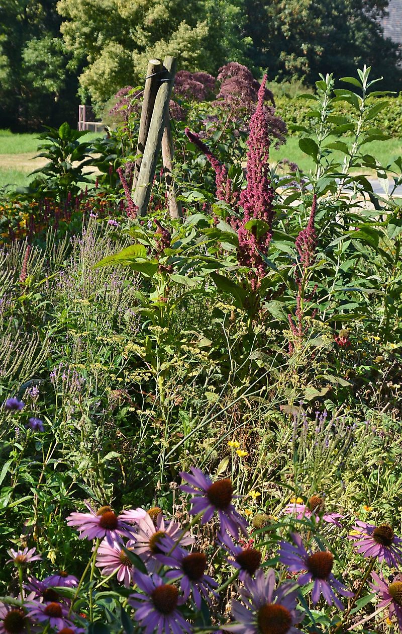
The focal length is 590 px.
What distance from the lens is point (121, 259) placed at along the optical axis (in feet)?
8.78

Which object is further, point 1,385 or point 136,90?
point 136,90

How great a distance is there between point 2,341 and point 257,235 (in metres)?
1.18

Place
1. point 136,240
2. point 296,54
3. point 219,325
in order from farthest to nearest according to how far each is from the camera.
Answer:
point 296,54
point 136,240
point 219,325

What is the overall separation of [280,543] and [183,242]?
1.89 meters

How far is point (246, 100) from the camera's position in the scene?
5668 mm

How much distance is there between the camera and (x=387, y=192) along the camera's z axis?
11.9ft

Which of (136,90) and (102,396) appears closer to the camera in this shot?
(102,396)

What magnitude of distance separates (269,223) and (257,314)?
42cm

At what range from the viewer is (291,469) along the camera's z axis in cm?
206

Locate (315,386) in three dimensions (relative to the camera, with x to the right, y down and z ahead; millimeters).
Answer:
(536, 322, 2771)

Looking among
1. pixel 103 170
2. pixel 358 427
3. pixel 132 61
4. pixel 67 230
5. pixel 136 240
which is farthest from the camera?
pixel 132 61

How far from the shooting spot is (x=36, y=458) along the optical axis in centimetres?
215

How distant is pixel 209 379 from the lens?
8.89ft

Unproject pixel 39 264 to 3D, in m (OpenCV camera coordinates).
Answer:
(-0.89, -0.29, 3.30)

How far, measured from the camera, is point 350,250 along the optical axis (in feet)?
11.3

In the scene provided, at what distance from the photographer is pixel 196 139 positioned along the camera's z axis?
2.97m

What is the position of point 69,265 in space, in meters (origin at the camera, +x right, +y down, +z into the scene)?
(-0.85, -0.33, 3.82)

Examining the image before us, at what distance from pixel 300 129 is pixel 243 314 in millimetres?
1394

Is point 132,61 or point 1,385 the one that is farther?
point 132,61

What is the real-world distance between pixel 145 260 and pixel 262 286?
54 cm

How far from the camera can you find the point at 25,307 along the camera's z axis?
9.59 ft

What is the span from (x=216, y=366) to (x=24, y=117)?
31705 millimetres
